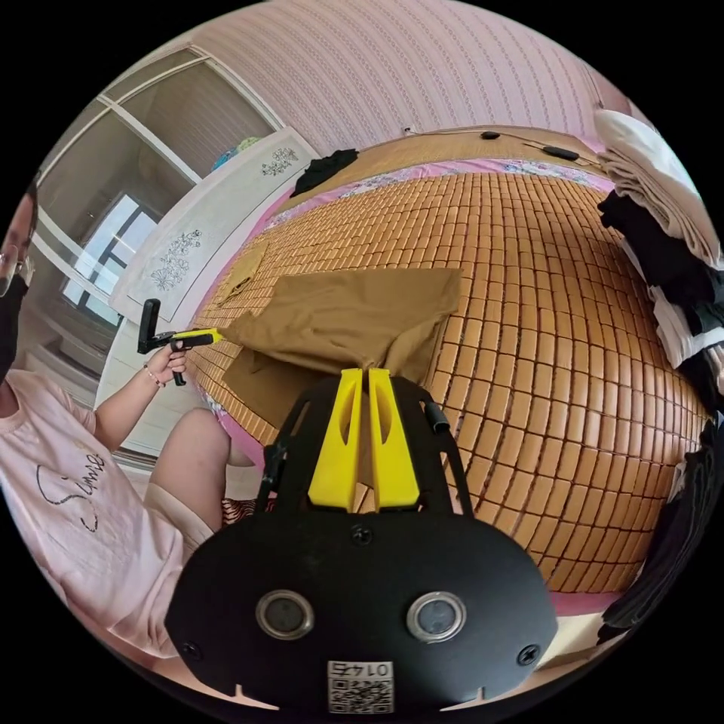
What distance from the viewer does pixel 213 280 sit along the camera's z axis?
37.80 inches

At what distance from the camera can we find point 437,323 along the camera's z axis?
24.7 centimetres

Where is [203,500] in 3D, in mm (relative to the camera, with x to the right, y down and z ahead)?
(-308, 250, 289)

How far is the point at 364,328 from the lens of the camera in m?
0.289

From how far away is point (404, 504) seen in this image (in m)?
0.056

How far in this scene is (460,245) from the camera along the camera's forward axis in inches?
11.34

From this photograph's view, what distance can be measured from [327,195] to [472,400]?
3.147 ft

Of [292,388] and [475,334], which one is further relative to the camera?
[292,388]

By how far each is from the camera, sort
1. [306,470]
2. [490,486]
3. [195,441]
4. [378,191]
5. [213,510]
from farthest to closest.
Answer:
1. [378,191]
2. [195,441]
3. [213,510]
4. [490,486]
5. [306,470]

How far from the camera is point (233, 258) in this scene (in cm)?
95.9

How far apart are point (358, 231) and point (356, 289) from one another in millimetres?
220

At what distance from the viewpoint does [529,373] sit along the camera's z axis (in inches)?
7.07

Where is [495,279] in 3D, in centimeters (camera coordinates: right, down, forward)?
(17.9, -12.3, 24.1)

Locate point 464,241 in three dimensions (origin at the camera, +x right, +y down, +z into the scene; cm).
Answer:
(16.7, -21.0, 28.8)

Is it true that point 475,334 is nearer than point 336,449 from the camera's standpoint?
No

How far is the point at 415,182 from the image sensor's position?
44.3 cm

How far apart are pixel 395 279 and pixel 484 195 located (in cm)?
31.1

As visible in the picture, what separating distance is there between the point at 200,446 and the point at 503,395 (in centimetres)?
56.3

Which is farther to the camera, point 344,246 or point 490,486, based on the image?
point 344,246

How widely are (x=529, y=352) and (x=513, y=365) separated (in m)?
0.025

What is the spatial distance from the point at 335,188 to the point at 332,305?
0.781 m

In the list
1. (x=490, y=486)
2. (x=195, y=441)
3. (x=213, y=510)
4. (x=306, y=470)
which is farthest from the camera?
(x=195, y=441)

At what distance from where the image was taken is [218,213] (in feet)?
2.762
